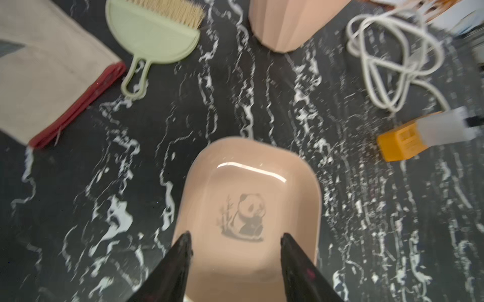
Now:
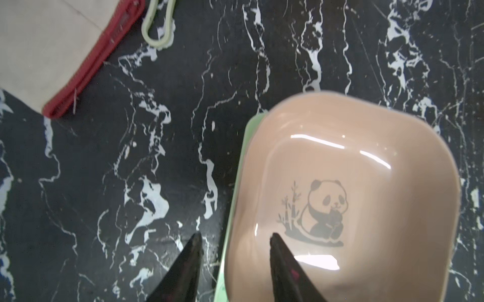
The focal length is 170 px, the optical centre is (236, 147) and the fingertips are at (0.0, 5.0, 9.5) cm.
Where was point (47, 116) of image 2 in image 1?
[31, 147]
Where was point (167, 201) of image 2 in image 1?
[131, 216]
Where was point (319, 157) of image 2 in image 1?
[246, 178]
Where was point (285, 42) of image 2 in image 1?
[227, 100]
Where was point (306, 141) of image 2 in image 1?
[235, 167]
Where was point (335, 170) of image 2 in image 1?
[256, 186]
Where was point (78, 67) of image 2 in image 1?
[66, 110]
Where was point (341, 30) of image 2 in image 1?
[265, 94]
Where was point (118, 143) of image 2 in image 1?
[92, 169]
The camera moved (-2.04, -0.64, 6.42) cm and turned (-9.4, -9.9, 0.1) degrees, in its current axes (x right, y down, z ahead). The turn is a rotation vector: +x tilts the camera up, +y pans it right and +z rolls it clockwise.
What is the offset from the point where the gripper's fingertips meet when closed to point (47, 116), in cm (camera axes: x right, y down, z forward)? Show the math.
Same point in image 1: (31, 147)
Lens distortion: small
Without the rotation = (31, 147) rotated by (9.4, 9.9, -0.1) degrees = (89, 121)
Shift in x = 89 − 47 = 42 px
Pixels from centre = 89 − 236 = -147 px
Depth = (focal length × move right − pixels from centre × move ahead) ÷ shift = (170 × (-2.04) − (-147) × 6.42) ÷ 42 = (-346.8 − (-943.74)) ÷ 42 = 596.94 ÷ 42 = 14.2 cm
Right of the camera ≈ -15.9 cm
Down from the camera ≈ -2.4 cm
Offset = (right, down, depth) − fingertips = (-15.9, -2.4, 14.2) − (0.0, 5.0, 9.5) = (-15.9, -7.4, 4.7) cm
Between the fingers? no
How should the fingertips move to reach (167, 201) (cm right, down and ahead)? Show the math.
Same point in image 1: (131, 216)
Lens distortion: small, but non-square pixels can throw off triangulation
Depth by eye ≈ 15.7 cm
Right of the camera ≈ -6.4 cm
Down from the camera ≈ 4.7 cm
Offset = (right, down, depth) − fingertips = (-6.4, 4.7, 15.7) − (0.0, 5.0, 9.5) = (-6.4, -0.3, 6.2) cm
Between the fingers? no
